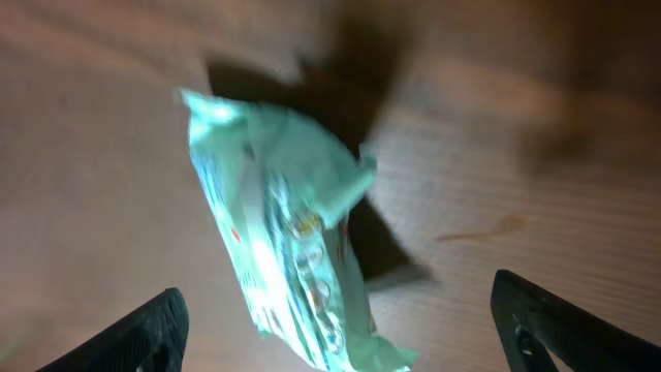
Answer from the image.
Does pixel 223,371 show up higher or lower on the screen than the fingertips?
Pixel 223,371 is lower in the photo.
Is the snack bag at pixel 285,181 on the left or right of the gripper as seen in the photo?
Left, no doubt.
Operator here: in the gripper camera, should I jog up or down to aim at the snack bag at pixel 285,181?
Go up.
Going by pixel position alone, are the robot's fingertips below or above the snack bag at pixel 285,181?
The robot's fingertips appear below the snack bag at pixel 285,181 in the camera image.
